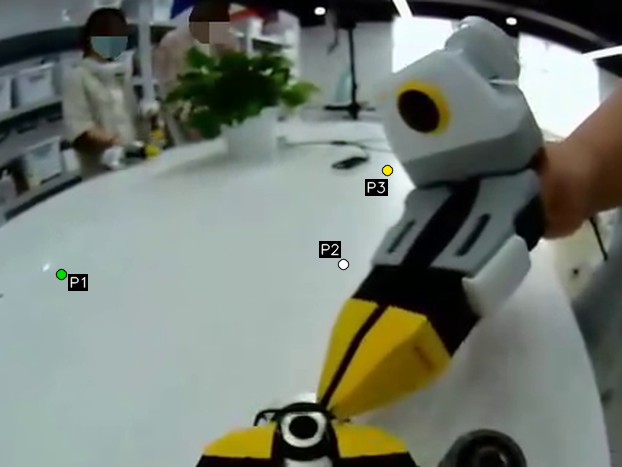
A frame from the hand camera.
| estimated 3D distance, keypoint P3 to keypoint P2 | 37 cm |
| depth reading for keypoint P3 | 59 cm |
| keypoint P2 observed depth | 27 cm |
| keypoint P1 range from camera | 27 cm |
